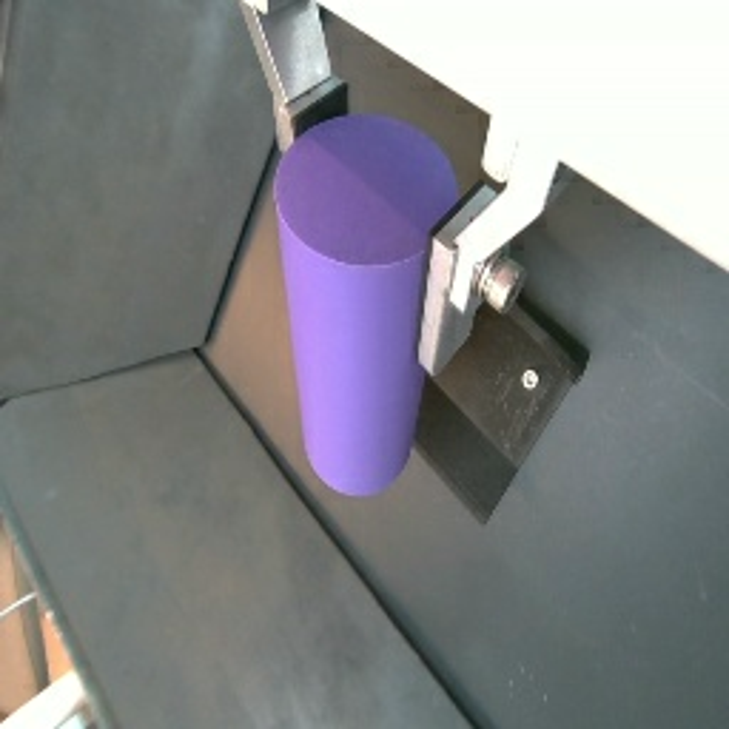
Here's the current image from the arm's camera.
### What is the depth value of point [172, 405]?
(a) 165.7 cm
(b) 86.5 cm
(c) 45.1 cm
(c) 45.1 cm

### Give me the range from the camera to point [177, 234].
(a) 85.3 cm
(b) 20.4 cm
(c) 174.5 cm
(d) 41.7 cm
(d) 41.7 cm

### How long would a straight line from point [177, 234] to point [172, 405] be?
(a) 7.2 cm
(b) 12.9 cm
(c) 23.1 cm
(b) 12.9 cm

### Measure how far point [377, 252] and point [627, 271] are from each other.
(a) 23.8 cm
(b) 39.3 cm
(a) 23.8 cm

